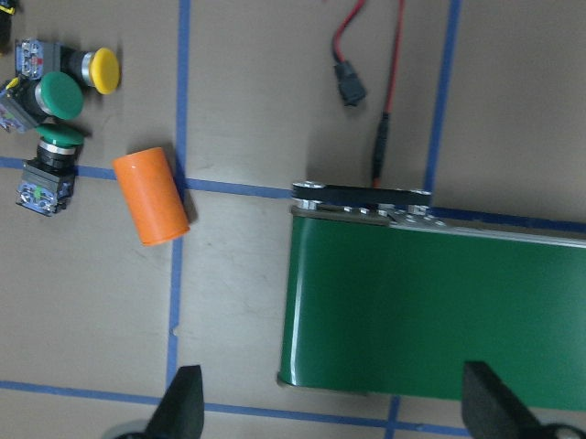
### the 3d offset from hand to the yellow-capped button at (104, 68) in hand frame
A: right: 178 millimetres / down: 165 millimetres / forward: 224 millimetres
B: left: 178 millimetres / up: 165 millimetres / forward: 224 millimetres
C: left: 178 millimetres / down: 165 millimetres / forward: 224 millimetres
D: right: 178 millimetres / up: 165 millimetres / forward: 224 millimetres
B

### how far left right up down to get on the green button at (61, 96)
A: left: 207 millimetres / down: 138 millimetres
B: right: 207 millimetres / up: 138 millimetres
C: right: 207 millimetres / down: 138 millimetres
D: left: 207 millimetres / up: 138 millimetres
D

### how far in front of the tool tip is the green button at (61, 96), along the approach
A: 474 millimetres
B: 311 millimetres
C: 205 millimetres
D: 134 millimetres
C

